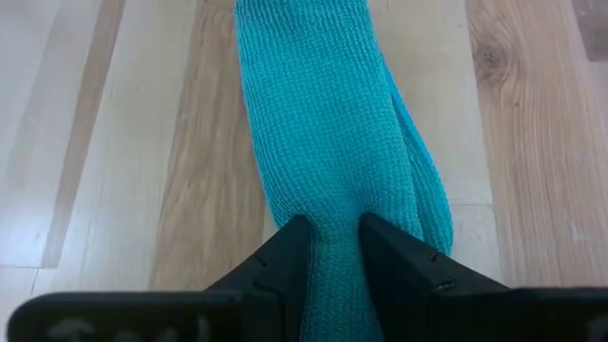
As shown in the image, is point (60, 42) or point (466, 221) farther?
point (60, 42)

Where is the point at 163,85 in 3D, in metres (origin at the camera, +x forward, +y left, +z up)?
(0.148, 0.068, 0.042)

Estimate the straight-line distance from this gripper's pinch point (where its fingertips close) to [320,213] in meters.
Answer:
0.006

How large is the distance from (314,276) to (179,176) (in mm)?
72

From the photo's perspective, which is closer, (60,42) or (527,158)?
(527,158)

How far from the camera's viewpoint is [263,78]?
12.7 cm

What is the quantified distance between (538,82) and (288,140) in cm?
10.6

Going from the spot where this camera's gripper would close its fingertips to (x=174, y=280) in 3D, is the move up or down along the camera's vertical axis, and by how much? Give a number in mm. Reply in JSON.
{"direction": "down", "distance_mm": 24}

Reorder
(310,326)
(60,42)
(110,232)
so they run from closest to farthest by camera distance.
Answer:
(310,326)
(110,232)
(60,42)

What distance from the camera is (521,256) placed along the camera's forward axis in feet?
0.350

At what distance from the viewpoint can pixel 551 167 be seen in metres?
0.115

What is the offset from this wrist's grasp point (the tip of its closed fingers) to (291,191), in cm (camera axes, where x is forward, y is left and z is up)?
(0.3, 1.6, 1.2)

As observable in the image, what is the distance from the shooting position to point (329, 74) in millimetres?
124

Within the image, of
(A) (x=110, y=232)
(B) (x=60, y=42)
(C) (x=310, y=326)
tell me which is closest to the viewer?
(C) (x=310, y=326)

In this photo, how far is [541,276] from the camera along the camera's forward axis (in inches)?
4.11

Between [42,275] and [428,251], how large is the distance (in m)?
0.149

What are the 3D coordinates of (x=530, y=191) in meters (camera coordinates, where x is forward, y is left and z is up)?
(0.113, -0.084, -0.007)

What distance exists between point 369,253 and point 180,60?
0.127 metres

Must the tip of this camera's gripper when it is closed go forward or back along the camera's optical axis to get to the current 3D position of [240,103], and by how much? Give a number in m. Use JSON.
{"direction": "forward", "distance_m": 0.028}

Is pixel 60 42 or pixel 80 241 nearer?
pixel 80 241

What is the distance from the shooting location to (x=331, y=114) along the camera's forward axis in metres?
0.120

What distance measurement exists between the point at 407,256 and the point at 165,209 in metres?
0.100

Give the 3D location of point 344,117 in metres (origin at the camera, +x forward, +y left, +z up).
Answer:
(0.119, -0.015, 0.021)

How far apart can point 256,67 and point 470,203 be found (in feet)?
0.329

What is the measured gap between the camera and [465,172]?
0.118 m

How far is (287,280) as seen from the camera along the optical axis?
0.061 meters

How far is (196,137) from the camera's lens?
0.447 feet
